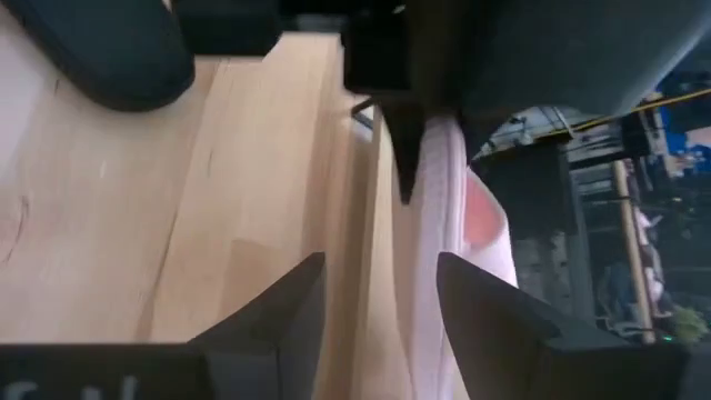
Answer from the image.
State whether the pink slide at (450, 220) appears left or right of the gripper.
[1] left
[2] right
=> 2
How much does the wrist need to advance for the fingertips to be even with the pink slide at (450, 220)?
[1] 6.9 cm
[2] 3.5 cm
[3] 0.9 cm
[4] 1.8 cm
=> 2
